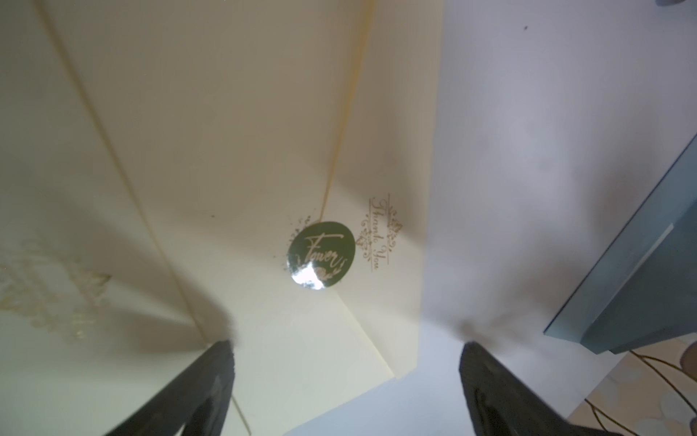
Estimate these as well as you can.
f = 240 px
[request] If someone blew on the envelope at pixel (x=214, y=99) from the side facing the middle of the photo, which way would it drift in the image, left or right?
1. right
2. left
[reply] 2.
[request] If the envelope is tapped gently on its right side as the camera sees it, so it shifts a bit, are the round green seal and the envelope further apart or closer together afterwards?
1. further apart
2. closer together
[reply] 1.
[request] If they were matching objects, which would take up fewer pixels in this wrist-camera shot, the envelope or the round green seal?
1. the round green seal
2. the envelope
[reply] 1.
